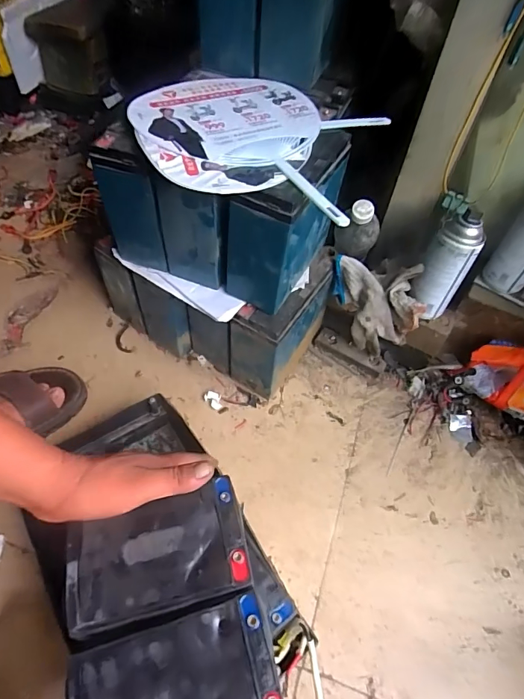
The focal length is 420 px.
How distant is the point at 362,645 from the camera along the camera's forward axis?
0.499 m

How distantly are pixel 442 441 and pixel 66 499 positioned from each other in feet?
1.789

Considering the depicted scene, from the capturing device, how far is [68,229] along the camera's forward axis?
2.859 ft

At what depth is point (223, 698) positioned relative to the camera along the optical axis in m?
0.307

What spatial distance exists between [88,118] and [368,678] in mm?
1242

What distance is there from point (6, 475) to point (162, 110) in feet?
1.393

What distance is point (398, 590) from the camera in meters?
0.534

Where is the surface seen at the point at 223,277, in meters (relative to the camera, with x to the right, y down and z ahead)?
(-0.052, -0.098, 0.577)

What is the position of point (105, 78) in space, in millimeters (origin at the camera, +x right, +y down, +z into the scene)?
(-381, -660, 1031)

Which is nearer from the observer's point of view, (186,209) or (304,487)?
(186,209)

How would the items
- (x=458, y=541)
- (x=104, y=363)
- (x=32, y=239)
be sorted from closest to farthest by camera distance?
(x=458, y=541) < (x=104, y=363) < (x=32, y=239)

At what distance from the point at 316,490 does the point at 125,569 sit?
317mm

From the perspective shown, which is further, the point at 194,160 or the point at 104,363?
the point at 104,363

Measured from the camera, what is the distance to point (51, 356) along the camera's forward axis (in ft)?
2.315

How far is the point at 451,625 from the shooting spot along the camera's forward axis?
51.4cm

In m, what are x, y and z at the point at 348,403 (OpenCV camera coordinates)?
(0.141, 0.089, 0.692)

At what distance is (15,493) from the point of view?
0.325 meters

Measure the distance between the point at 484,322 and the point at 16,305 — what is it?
2.646ft

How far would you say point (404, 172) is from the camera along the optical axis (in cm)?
59.6

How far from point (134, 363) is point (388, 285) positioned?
1.390 feet

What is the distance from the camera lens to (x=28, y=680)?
45.0cm

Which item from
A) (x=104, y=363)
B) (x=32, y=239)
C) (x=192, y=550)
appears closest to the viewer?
(x=192, y=550)

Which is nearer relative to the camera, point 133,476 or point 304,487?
point 133,476
